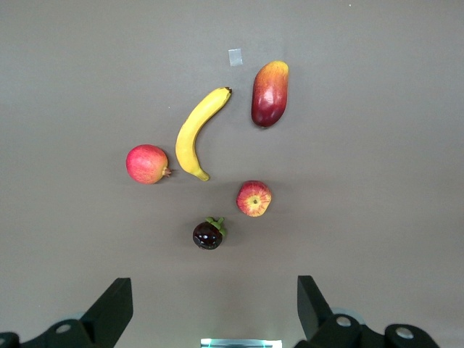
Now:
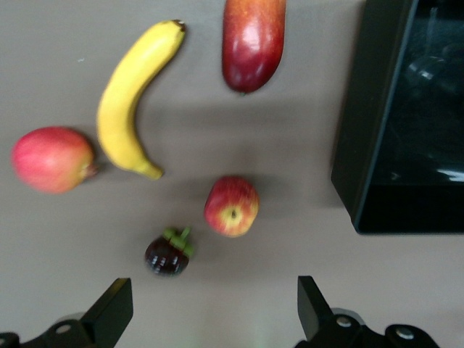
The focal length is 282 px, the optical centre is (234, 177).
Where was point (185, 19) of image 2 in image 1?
[231, 86]
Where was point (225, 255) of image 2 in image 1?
[247, 241]
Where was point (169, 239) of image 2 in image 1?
[210, 222]
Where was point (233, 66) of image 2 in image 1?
[258, 111]
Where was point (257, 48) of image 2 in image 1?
[272, 102]
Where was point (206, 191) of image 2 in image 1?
[236, 191]
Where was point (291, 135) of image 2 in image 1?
[292, 155]
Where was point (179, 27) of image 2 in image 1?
[228, 91]
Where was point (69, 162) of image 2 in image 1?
[158, 163]
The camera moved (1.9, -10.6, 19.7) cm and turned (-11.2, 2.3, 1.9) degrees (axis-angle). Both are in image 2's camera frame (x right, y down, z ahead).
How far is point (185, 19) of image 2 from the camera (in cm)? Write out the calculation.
Match in image 1: (231, 86)
Lens distortion: small
Corrected for the turn = (231, 86) rotated by (11.2, -2.3, -1.9) degrees = (215, 20)
Disparity in x = 215 - 185 = 30 px
Pixels from centre = 215 - 234 = -19 px
Depth = (focal length * move right - pixels from centre * move ahead) / disparity = (282 * 1.9 - (-19) * 19.7) / 30 = (535.8 - (-374.3)) / 30 = 910.1 / 30 = 30.3 cm
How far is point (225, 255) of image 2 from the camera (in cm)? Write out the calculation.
Match in image 1: (247, 241)
Lens distortion: small
Corrected for the turn = (247, 241) rotated by (11.2, -2.3, -1.9) degrees = (237, 185)
Disparity in y = 185 - 255 = -70 px
Pixels from centre = 185 - 177 = 8 px
Depth = (focal length * move down - pixels from centre * move ahead) / disparity = (282 * (-10.6) - 8 * 19.7) / (-70) = (-2989.2 - 157.6) / (-70) = -3146.8 / (-70) = 45.0 cm
